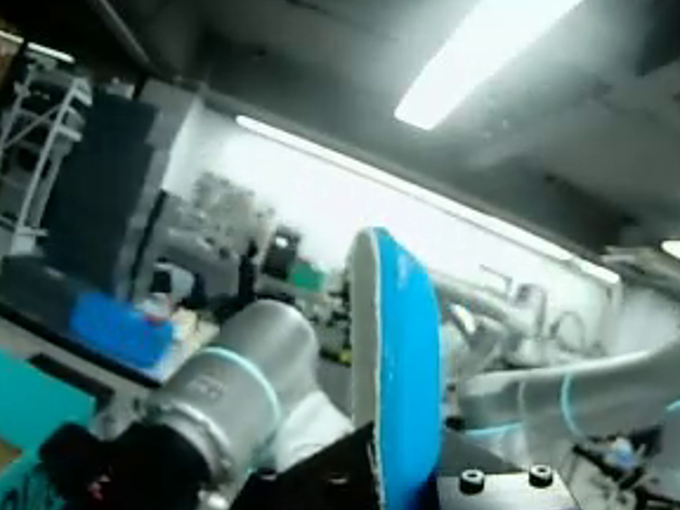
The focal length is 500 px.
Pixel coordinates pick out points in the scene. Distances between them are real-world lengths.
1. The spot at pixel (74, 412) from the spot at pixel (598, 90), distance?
about 295 centimeters
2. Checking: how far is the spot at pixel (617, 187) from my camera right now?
about 397 centimeters
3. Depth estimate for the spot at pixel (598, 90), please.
about 255 centimeters
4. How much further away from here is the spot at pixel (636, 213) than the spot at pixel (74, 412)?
about 362 centimeters
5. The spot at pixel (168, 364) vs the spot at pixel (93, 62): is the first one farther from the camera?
no
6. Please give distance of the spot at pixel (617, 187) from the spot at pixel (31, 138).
about 541 centimeters
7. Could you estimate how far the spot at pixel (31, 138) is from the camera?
about 393 centimeters
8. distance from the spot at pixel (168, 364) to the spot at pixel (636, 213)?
about 448 centimeters
